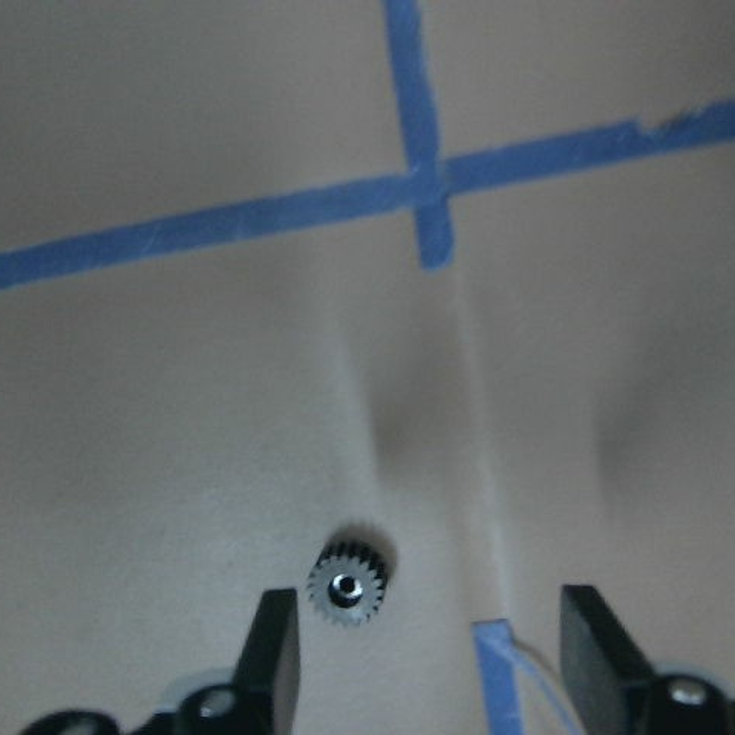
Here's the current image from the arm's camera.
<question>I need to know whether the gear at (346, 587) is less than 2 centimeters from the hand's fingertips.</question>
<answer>no</answer>
